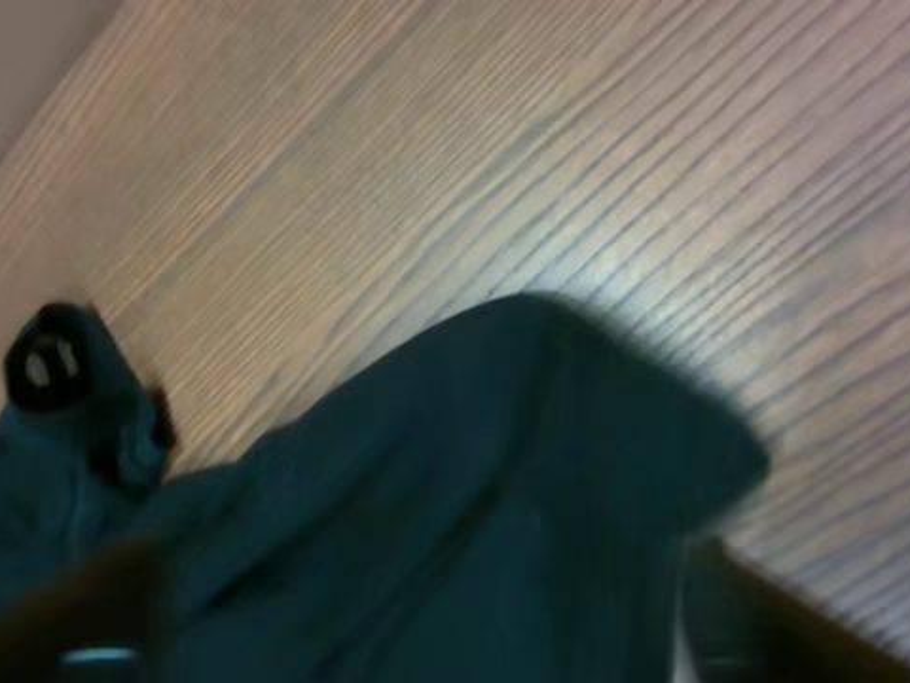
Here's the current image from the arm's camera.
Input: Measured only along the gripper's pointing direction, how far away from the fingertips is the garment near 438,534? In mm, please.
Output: 124 mm.
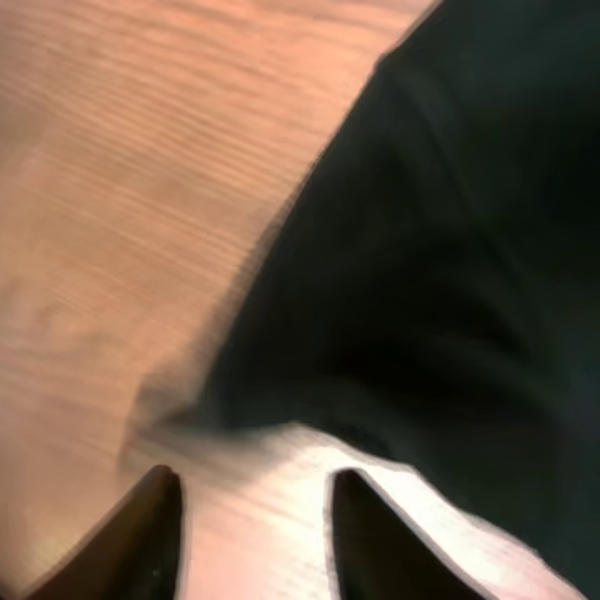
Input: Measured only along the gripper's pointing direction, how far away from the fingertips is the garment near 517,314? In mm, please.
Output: 88 mm.
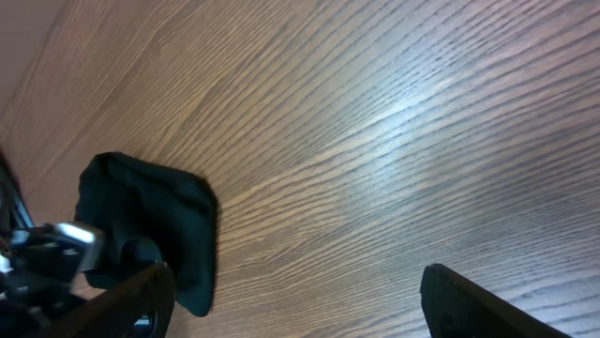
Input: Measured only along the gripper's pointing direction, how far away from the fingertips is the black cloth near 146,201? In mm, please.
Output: 261 mm.
